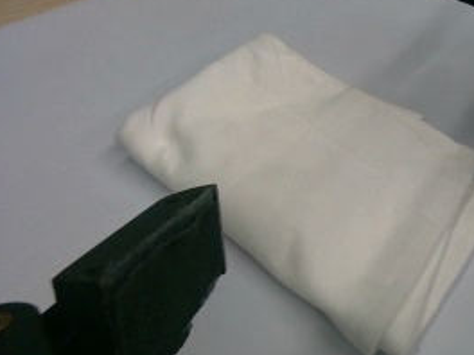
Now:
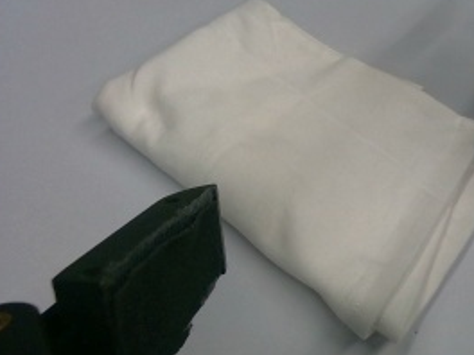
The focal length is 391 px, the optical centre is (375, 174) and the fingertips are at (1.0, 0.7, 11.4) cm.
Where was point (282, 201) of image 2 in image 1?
[292, 228]
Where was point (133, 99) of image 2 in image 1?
[153, 131]
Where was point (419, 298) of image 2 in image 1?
[420, 318]
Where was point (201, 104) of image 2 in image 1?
[216, 135]
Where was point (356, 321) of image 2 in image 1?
[361, 341]
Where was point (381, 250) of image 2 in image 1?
[384, 272]
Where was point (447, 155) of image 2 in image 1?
[446, 180]
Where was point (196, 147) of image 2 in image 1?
[212, 177]
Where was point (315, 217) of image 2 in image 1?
[322, 242]
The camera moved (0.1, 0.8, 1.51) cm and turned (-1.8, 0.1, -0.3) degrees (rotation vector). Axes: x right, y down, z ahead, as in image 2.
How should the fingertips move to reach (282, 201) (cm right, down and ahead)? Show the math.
Match in image 1: (292, 228)
Lens distortion: small
With the camera's turn undone = (292, 228) rotated by (1.8, -0.1, 0.3) degrees = (291, 215)
Parallax in y = 215 - 201 = 14 px
Pixels from centre = 215 - 174 = 41 px
Depth = (focal length × move down - pixels from centre × move ahead) / parallax = (391 × 0.8 - 41 × 1.51) / 14 = (312.8 - 61.91) / 14 = 250.89 / 14 = 17.9 cm
Right of the camera = (x - centre x) × depth / focal length = (282 - 375) × 17.9 / 391 = -4.3 cm
Down from the camera = (y - centre y) × depth / focal length = (201 - 174) × 17.9 / 391 = 1.2 cm
Offset = (right, down, depth) - fingertips = (-4.3, 1.2, 17.9) - (1.0, 0.7, 11.4) = (-5.3, 0.5, 6.5) cm
Would the fingertips close on that exact spot? no
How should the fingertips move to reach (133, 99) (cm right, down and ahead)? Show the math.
Match in image 1: (153, 131)
Lens distortion: small
With the camera's turn undone = (153, 131) rotated by (1.8, -0.1, 0.3) degrees = (151, 117)
Parallax in x = 151 - 133 = 18 px
Pixels from centre = 151 - 375 = -224 px
Depth = (focal length × move right - pixels from centre × move ahead) / parallax = (391 × 0.1 - (-224) × 1.51) / 18 = (39.1 - (-338.24)) / 18 = 377.34 / 18 = 21.0 cm
Right of the camera ≈ -13.2 cm
Down from the camera ≈ -4.0 cm
Offset = (right, down, depth) - fingertips = (-13.2, -4.0, 21.0) - (1.0, 0.7, 11.4) = (-14.2, -4.7, 9.6) cm
Would the fingertips close on that exact spot? no
